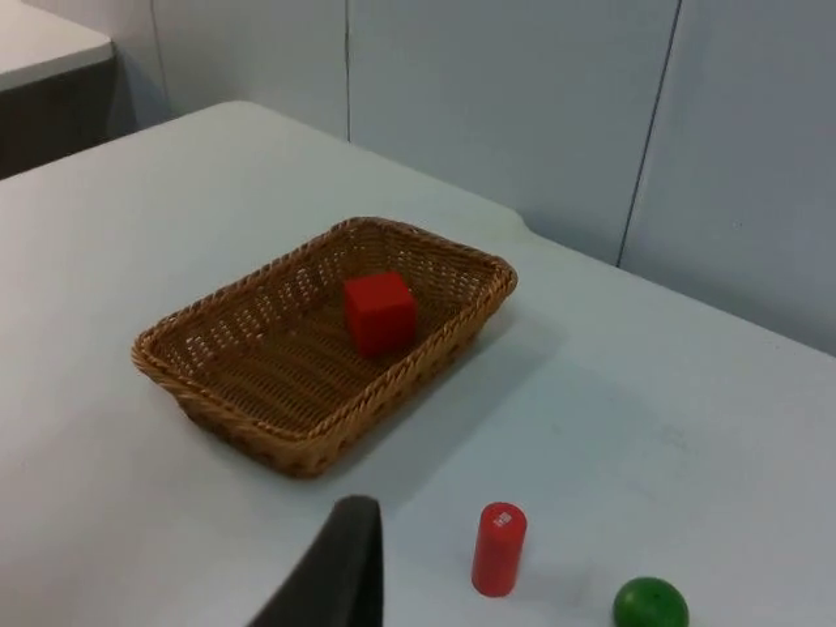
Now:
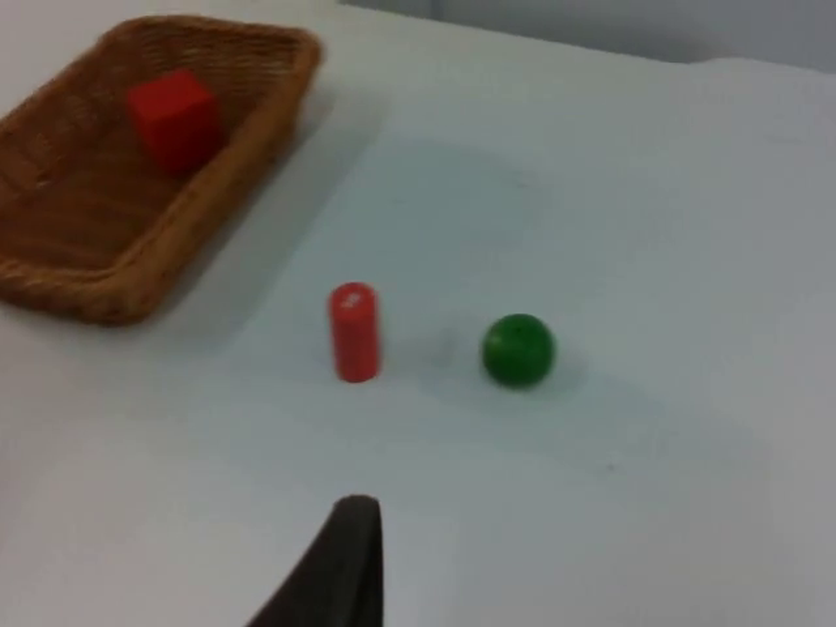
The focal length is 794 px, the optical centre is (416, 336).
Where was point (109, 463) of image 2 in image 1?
[253, 607]
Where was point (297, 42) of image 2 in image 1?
[494, 268]
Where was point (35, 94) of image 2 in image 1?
[274, 264]
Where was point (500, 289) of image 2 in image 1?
[641, 539]
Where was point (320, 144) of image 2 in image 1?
[496, 356]
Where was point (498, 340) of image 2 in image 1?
[634, 599]
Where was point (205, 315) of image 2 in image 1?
[365, 489]
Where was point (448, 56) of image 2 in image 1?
[626, 304]
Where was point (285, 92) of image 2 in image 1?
[481, 310]
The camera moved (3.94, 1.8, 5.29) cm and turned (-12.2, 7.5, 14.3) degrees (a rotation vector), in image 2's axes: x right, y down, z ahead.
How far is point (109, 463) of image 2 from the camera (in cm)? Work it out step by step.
In image 1: (253, 607)
Lens distortion: small
Corrected for the turn = (253, 607) rotated by (12.2, -7.5, -14.3) degrees = (204, 478)
Shift in x = 204 − 109 = 95 px
Pixels from centre = 204 − 416 = -212 px
Depth = (focal length × move right − pixels from centre × move ahead) / shift = (794 × 3.94 − (-212) × 5.29) / 95 = (3128.36 − (-1121.48)) / 95 = 4249.84 / 95 = 44.7 cm
